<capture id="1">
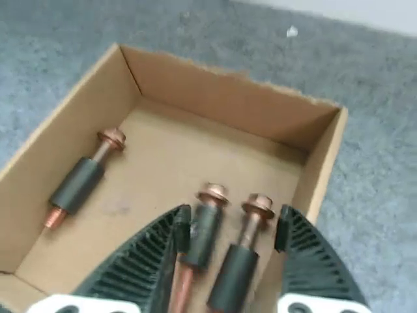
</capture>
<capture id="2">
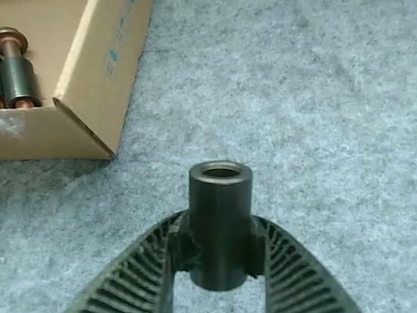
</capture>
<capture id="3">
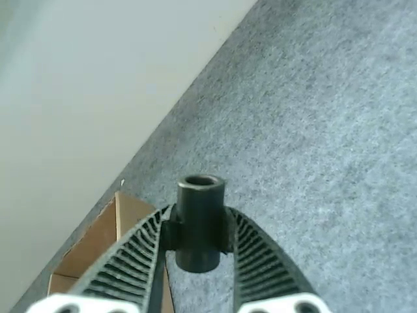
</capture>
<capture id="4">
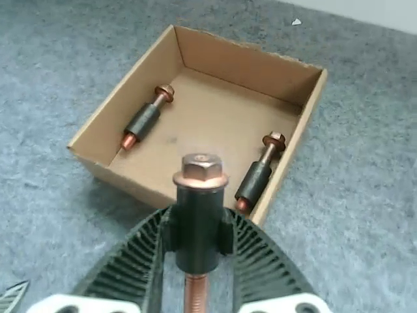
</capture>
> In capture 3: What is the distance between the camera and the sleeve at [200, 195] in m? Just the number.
0.113
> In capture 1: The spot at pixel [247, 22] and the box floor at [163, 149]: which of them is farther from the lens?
spot at pixel [247, 22]
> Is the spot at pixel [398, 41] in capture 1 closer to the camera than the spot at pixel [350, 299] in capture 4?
Nope.
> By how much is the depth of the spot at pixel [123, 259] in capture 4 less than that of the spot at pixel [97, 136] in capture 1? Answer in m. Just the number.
0.117
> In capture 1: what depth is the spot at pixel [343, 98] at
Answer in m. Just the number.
0.223
